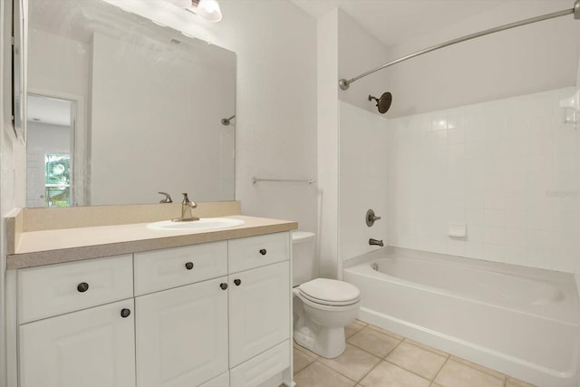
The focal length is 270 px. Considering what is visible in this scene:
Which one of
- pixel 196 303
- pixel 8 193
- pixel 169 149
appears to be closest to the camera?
pixel 8 193

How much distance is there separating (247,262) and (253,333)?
338mm

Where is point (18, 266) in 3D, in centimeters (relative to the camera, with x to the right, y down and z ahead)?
(-72, 19, 72)

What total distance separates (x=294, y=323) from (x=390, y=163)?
1883 mm

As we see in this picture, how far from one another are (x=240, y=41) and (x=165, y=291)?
5.47 feet

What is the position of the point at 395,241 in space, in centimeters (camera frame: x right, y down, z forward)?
(110, 50, 287)

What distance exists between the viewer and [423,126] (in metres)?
2.70

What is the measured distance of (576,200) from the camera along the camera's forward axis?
76.9 inches

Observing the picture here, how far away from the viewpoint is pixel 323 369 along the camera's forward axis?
5.36 feet

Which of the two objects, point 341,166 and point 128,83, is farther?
point 341,166

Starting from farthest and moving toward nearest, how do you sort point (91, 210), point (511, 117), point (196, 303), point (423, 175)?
1. point (423, 175)
2. point (511, 117)
3. point (91, 210)
4. point (196, 303)

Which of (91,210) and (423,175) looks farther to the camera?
(423,175)

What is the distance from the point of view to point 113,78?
1.38 m

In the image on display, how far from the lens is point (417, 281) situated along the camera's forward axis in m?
2.57

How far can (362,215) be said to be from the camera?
8.34 feet

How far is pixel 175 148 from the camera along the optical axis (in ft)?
5.23

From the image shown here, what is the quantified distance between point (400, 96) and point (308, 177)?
1453 mm

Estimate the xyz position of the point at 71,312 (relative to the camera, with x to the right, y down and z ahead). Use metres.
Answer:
(-0.65, 0.35, 0.81)

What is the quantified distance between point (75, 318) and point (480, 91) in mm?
3109

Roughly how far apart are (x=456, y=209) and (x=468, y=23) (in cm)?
170

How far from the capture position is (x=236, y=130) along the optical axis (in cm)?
185

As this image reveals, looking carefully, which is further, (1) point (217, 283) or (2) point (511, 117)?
(2) point (511, 117)

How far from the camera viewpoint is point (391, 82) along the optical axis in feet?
9.77
